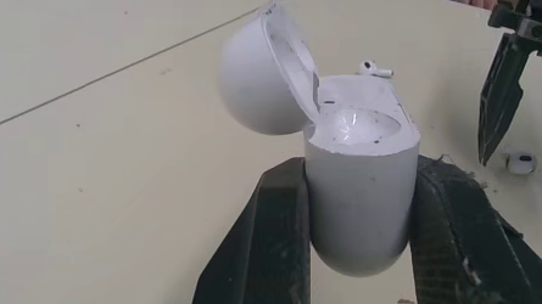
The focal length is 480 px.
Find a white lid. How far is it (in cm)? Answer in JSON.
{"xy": [268, 79], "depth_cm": 7.7}
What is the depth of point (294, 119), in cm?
8.3
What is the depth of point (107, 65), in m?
0.326
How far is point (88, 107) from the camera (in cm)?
28.0
